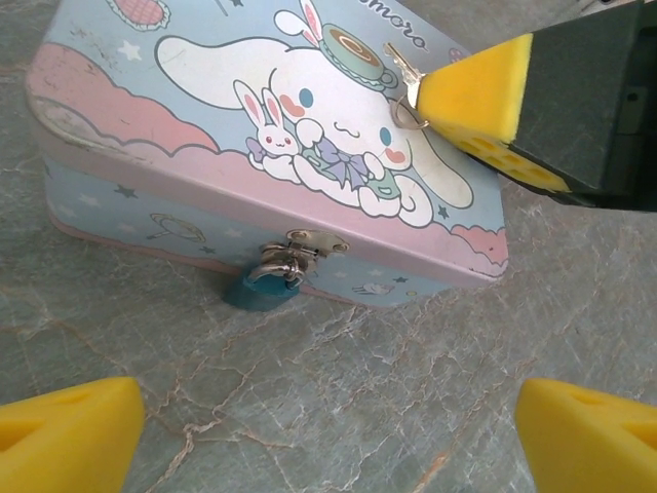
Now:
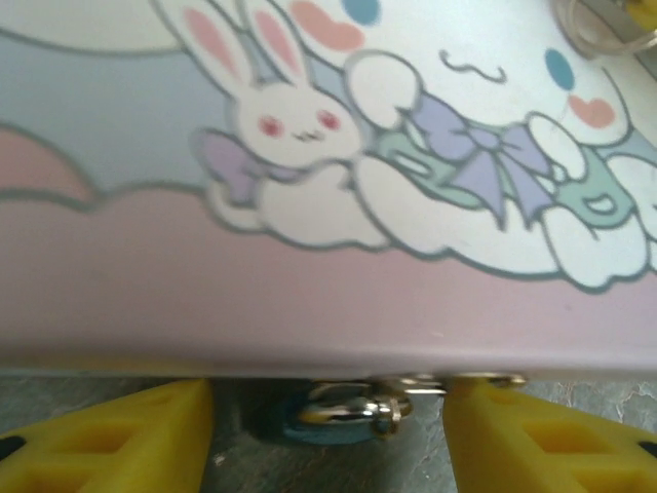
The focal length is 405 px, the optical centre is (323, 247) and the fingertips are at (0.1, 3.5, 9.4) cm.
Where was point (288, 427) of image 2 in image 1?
[247, 282]
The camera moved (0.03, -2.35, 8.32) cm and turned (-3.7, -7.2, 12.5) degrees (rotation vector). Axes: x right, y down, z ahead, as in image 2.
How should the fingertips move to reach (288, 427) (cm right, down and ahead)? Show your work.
Match in image 1: (247, 282)
Lens distortion: small
With the camera's turn undone = (247, 282) rotated by (3.7, 7.2, -12.5) degrees = (305, 265)
Disparity in y = 265 - 427 = -162 px
Pixels from centre = 265 - 247 = 18 px
Depth = (focal length · move down - pixels from centre · move ahead) / disparity = (405 · (-2.35) - 18 · 8.32) / (-162) = (-951.75 - 149.76) / (-162) = -1101.51 / (-162) = 6.8 cm
Right of the camera = (x - centre x) · depth / focal length = (288 - 323) · 6.8 / 405 = -0.6 cm
Down from the camera = (y - centre y) · depth / focal length = (427 - 247) · 6.8 / 405 = 3.0 cm
From the fingertips = (right, down, depth) - fingertips = (-0.6, 3.0, 6.8) - (0.1, 3.5, 9.4) = (-0.7, -0.5, -2.6) cm
Is that point where the fingertips would close? maybe
